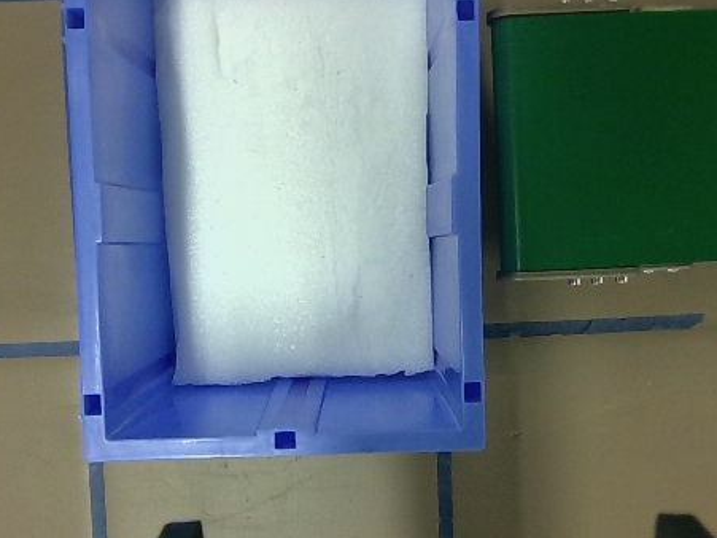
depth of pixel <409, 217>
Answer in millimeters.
Roughly 474 millimeters.
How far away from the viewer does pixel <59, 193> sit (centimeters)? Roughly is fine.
The camera is 50 centimeters from pixel <59, 193>.
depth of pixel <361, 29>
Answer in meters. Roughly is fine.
I'd estimate 0.47 meters.
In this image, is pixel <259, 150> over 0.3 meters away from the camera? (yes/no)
Yes.
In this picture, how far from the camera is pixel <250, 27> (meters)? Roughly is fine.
I'd estimate 0.47 meters.
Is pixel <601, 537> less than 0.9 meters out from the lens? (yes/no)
Yes.
